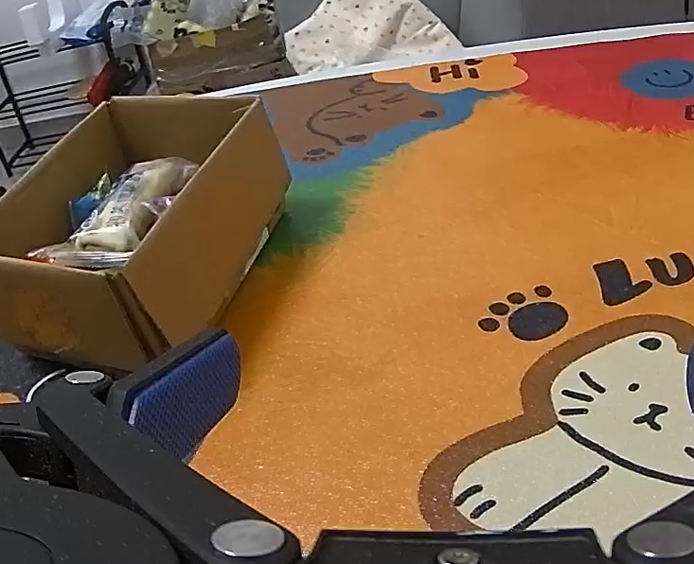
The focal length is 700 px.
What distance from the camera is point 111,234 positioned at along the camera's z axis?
1.546 feet

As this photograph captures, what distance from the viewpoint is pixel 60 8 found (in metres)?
2.121

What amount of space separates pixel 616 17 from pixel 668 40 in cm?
160.4

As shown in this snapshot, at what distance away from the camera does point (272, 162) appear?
1.732 feet

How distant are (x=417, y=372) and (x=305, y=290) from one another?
11.6 cm

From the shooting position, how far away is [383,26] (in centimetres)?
119.8

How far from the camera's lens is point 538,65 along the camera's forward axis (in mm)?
695

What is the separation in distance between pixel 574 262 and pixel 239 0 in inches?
65.98

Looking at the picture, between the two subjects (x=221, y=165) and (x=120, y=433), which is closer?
(x=120, y=433)

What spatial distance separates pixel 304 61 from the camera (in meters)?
1.217

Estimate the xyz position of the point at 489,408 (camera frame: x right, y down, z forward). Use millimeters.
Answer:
(77, 71, 386)

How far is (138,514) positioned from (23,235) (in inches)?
18.94

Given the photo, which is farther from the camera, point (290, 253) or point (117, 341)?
point (290, 253)

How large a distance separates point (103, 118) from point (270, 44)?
1.466m

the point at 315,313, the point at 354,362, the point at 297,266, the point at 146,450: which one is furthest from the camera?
the point at 297,266

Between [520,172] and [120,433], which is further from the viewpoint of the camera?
[520,172]

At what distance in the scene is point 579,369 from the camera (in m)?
0.390

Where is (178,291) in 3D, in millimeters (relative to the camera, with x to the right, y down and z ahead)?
(-103, 8, 428)

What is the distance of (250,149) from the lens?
1.640 feet

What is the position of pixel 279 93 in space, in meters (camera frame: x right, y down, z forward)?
(-0.077, -0.206, 0.765)

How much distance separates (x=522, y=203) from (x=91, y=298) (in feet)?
1.036

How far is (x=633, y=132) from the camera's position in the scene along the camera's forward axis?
1.849 ft

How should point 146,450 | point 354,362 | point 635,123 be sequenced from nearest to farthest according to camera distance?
point 146,450 < point 354,362 < point 635,123
